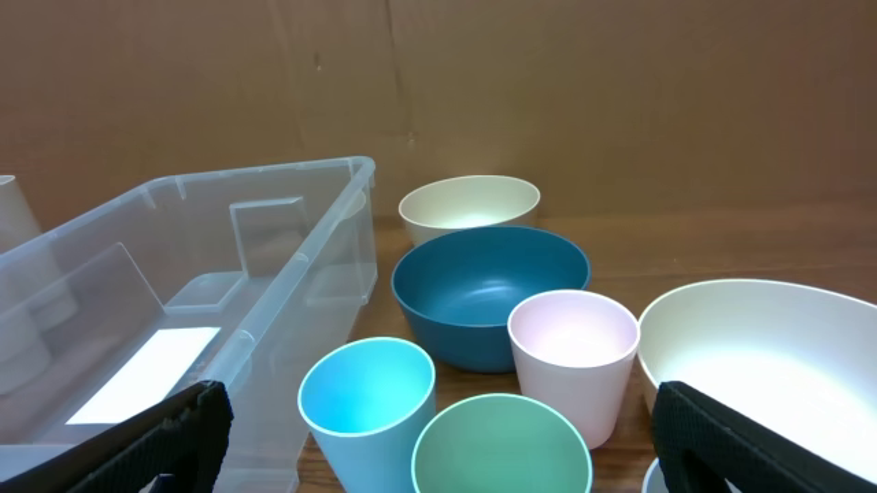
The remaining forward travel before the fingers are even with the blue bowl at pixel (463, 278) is 33 cm.
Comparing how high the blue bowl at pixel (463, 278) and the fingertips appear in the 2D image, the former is higher.
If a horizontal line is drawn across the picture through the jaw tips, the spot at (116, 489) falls below it.
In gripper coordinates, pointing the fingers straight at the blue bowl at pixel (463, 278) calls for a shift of 3 cm right and 15 cm down.
